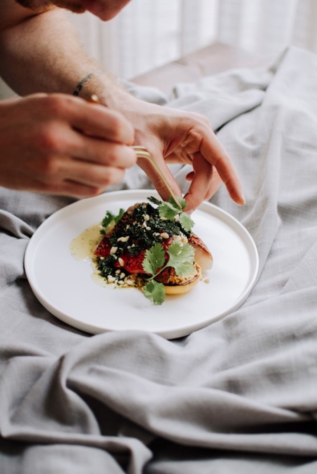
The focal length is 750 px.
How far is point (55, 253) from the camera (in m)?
0.91
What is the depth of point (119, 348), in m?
0.74
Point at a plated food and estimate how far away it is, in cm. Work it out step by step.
Position in the image: (152, 249)
Endpoints: (100, 240), (211, 262)
Size in pixels = sqrt((211 - 100)**2 + (262 - 240)**2) = 113 px
Actual size ~ 13.2 cm
Distance = focal length * actual size / size in pixels = 750 * 13.2 / 113 = 87.6 cm
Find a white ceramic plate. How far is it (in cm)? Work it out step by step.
Position in the image: (131, 303)
Endpoints: (25, 267), (254, 277)
Size in pixels = sqrt((254 - 25)**2 + (277 - 267)**2) = 229 px
Actual size ~ 26.3 cm
Distance = focal length * actual size / size in pixels = 750 * 26.3 / 229 = 86.1 cm
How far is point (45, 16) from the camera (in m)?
1.14
